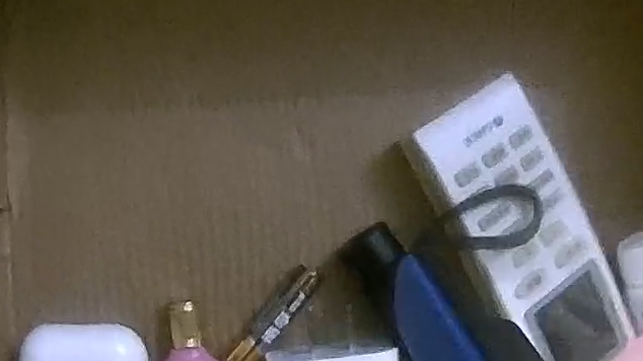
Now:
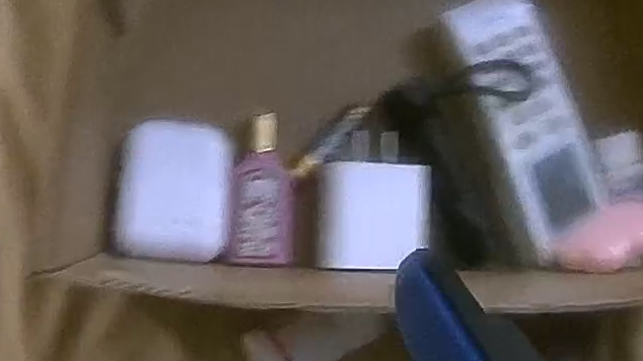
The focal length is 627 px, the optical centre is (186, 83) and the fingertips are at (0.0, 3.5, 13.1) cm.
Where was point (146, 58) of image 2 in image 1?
[35, 236]
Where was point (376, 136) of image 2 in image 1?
[337, 309]
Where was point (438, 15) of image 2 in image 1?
[410, 133]
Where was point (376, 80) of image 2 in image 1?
[332, 229]
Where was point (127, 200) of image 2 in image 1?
out of view
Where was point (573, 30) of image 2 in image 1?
[587, 109]
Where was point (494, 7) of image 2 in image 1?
[483, 111]
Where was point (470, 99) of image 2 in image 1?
[457, 248]
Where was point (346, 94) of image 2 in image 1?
[293, 254]
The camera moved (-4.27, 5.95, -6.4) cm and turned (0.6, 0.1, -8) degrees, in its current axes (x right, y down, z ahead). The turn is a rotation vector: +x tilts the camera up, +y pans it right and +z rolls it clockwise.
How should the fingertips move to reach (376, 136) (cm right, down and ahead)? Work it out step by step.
Same point in image 1: (337, 309)
Lens distortion: significant, but it mostly cancels in the depth
Without the rotation = (337, 309) rotated by (-0.6, -0.1, 8) degrees = (303, 335)
Parallax in y = 335 − 136 = 199 px
Pixels from centre = 335 − 83 = 252 px
Depth = (focal length × move down − pixels from centre × move ahead) ÷ parallax = (627 × 5.95 − 252 × (-6.4)) ÷ 199 = (3730.65 − (-1612.8)) ÷ 199 = 5343.45 ÷ 199 = 26.9 cm
Right of the camera ≈ 8.4 cm
Down from the camera ≈ 2.4 cm
From the fingertips = (right, down, depth) − fingertips = (8.4, 2.4, 26.9) − (0.0, 3.5, 13.1) = (8.4, -1.1, 13.8) cm
Between the fingers? no
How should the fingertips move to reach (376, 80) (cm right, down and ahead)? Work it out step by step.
Same point in image 1: (332, 229)
Lens distortion: small
Without the rotation = (332, 229) rotated by (-0.6, -0.1, 8) degrees = (309, 255)
Parallax in y = 255 − 80 = 175 px
Pixels from centre = 255 − 83 = 172 px
Depth = (focal length × move down − pixels from centre × move ahead) ÷ parallax = (627 × 5.95 − 172 × (-6.4)) ÷ 175 = (3730.65 − (-1100.8)) ÷ 175 = 4831.45 ÷ 175 = 27.6 cm
Right of the camera ≈ 8.7 cm
Down from the camera ≈ -0.1 cm
From the fingertips = (right, down, depth) − fingertips = (8.7, -0.1, 27.6) − (0.0, 3.5, 13.1) = (8.7, -3.6, 14.5) cm
Between the fingers? no
